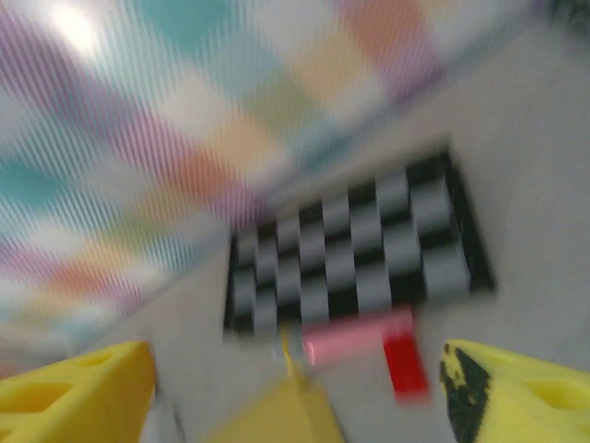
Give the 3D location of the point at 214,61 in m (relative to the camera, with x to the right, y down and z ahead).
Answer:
(-0.096, -0.203, 0.453)

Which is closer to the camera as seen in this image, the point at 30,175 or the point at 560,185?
the point at 560,185

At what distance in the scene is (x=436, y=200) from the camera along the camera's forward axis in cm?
40.8

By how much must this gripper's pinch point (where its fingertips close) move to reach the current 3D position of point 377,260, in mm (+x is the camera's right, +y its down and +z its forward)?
(99, 9, 328)

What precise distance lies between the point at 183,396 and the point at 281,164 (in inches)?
15.93

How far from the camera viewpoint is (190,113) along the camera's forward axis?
0.498 metres

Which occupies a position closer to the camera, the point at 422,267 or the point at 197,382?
the point at 422,267

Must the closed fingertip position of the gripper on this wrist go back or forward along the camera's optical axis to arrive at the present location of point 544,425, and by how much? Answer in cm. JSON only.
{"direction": "back", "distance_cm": 3.6}

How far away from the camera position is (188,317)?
25.55 inches

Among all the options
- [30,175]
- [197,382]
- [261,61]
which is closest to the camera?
[261,61]

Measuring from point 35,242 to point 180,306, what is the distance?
10.48 inches

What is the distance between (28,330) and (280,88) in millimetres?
762

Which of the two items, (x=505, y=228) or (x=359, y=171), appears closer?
(x=505, y=228)

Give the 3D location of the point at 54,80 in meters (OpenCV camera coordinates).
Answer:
(-0.282, -0.170, 0.429)

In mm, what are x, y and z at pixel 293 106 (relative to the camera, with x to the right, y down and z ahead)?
(4, -169, 526)

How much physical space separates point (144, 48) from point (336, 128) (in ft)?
0.954

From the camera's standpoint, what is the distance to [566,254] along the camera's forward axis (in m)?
0.347

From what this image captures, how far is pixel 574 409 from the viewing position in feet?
0.208

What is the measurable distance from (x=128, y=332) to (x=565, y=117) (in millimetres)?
804

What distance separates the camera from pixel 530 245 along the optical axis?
1.207 feet

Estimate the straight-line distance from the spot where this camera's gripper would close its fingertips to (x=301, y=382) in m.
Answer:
0.403

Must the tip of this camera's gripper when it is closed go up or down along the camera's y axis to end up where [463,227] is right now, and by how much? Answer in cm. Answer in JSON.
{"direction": "up", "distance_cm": 3.0}

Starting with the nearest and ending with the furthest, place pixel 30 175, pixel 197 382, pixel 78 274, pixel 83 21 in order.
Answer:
pixel 83 21 < pixel 30 175 < pixel 197 382 < pixel 78 274

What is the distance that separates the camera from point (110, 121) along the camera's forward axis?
48.1 cm

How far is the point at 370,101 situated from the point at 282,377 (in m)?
0.415

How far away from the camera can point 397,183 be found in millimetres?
448

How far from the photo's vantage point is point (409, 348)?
1.254ft
